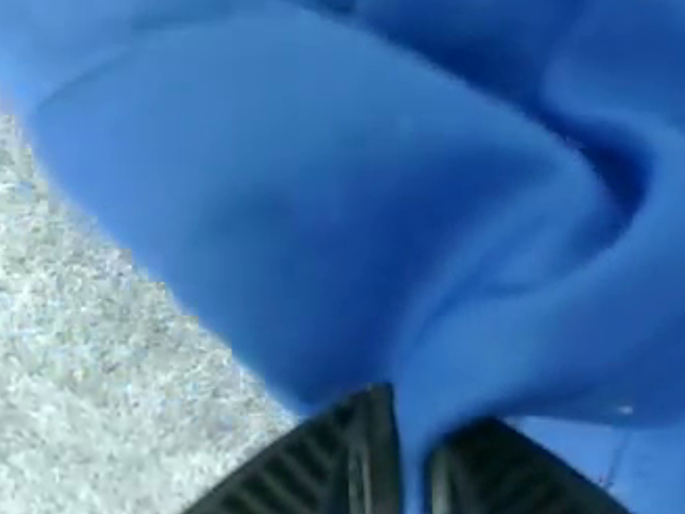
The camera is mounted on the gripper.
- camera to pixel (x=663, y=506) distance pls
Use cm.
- Around 14.8 centimetres.
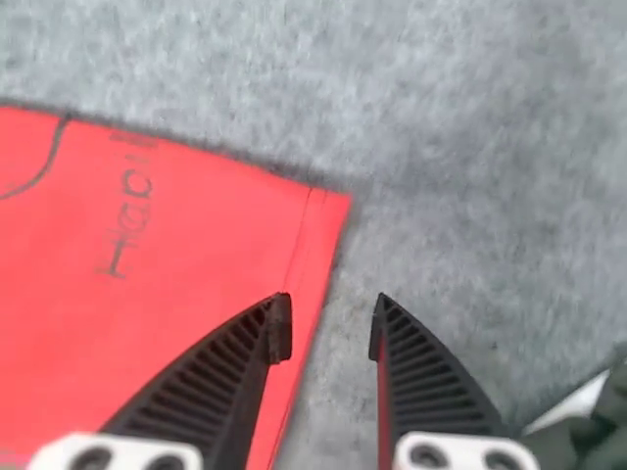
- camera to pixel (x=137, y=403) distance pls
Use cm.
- Around 8.3 centimetres.
